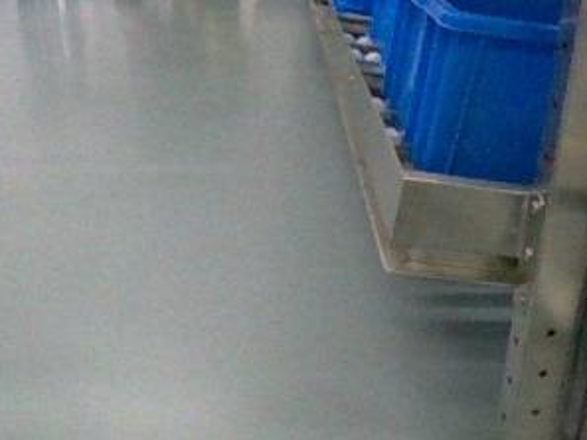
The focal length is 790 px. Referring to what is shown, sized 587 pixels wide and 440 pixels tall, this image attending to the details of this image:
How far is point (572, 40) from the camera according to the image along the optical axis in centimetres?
69.7

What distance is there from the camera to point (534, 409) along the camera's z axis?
84.1cm

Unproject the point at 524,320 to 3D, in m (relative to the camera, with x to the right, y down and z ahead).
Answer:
(0.235, 0.104, 0.806)

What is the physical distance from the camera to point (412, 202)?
31.47 inches

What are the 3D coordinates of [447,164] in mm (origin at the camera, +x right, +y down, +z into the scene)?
(159, -55, 840)

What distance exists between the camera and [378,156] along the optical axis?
94.9cm

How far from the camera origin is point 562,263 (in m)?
0.769

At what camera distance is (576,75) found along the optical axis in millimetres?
702

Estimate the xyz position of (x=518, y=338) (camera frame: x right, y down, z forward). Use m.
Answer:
(0.236, 0.125, 0.827)

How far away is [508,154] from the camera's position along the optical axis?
83.5 centimetres

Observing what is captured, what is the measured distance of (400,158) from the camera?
90.4cm

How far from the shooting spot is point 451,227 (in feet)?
2.682
